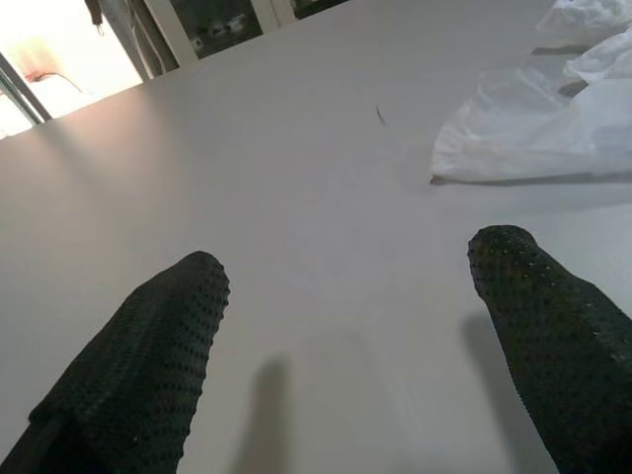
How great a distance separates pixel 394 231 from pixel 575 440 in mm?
139

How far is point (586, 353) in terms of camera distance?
62 millimetres

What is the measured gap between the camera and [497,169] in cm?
20.4

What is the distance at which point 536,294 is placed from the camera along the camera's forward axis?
74mm

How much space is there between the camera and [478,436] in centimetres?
11.6

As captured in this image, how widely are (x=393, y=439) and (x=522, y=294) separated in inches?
2.80

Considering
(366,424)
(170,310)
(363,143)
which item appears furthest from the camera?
(363,143)

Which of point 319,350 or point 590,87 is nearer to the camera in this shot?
point 319,350

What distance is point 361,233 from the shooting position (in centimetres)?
20.4

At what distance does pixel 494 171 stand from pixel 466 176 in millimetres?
13

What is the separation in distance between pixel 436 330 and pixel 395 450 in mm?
44

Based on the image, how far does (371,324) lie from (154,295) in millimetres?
102

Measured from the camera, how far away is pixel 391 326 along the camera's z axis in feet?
0.507

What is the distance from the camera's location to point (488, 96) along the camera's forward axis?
0.842 ft

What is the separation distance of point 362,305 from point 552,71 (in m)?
0.210

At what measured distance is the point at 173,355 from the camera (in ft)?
0.228

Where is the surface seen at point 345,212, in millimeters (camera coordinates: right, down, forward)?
(15, -13, 221)

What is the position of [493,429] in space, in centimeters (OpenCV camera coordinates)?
(5.1, 5.6, 11.6)

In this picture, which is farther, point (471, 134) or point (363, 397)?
point (471, 134)

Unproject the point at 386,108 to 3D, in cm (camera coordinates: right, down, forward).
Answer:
(4.9, -9.3, 29.0)

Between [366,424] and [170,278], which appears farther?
[366,424]

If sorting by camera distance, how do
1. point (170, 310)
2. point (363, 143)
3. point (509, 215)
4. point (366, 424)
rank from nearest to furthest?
point (170, 310)
point (366, 424)
point (509, 215)
point (363, 143)

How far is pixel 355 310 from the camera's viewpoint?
0.547ft
